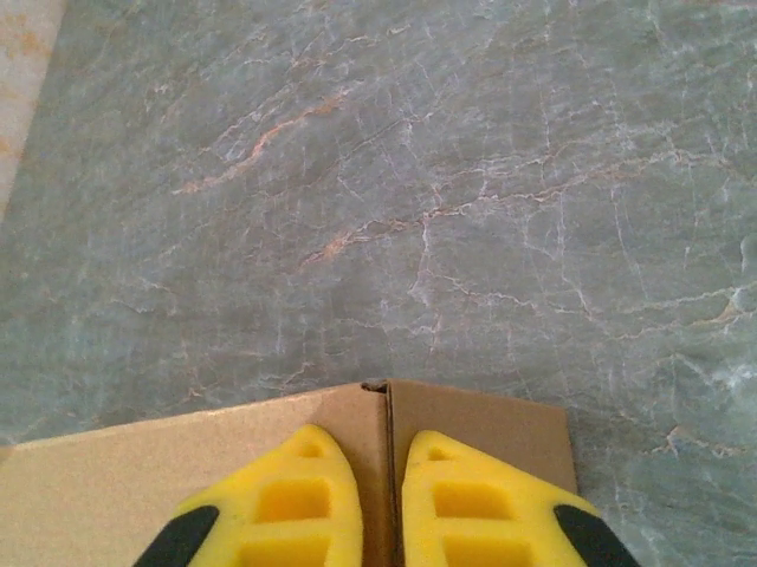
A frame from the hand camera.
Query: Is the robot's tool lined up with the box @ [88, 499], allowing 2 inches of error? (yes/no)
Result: no
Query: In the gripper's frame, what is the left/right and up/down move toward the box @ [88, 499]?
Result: left by 3.5 inches, down by 1.8 inches
